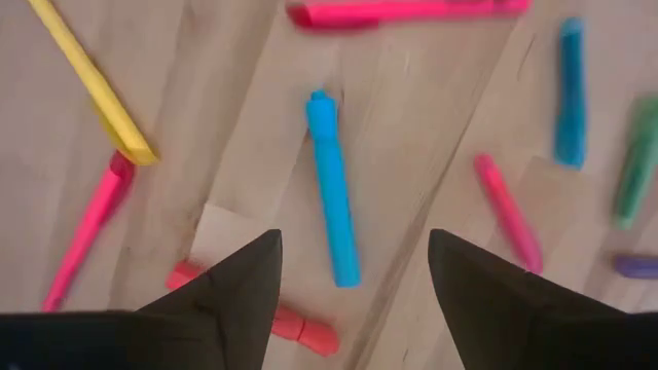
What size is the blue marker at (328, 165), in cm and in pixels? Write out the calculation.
True size ≈ 12.4 cm
Edges: (318, 89), (346, 287)
Apparent size = √((346 - 318)² + (287 - 89)²) = 200 px
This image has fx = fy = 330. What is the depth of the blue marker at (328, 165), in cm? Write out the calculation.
Distance from the camera = focal length × true size / apparent size = 330 × 12.4 / 200 = 20.5 cm
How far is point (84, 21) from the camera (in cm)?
19.5
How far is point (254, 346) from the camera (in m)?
0.076
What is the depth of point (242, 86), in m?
0.203
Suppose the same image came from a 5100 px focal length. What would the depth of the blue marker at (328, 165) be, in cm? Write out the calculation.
Distance from the camera = focal length × true size / apparent size = 5100 × 12.4 / 200 = 316.2 cm
